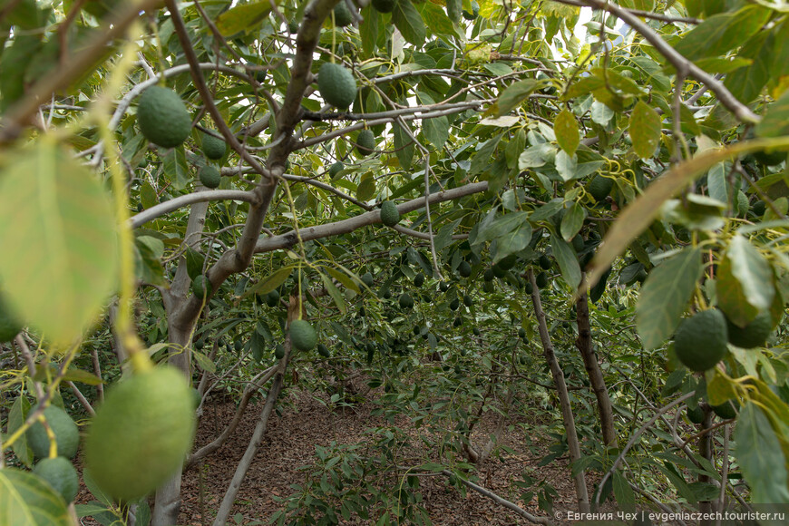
Find the true width of the green avocado at (163, 117). Answer in millimeters.
=> 71
Give your best guess for how wide the yellowing leaf at (645, 130) is. Answer in millimeters.
=> 48
In this picture, how far from the camera is the green leaf at (667, 297)? Answer in millimeters.
=> 682
length the yellowing leaf at (645, 130) please
Answer in millimeters.
=> 85
Next: overall length of the green leaf at (667, 297). Answer in millimeters.
=> 125
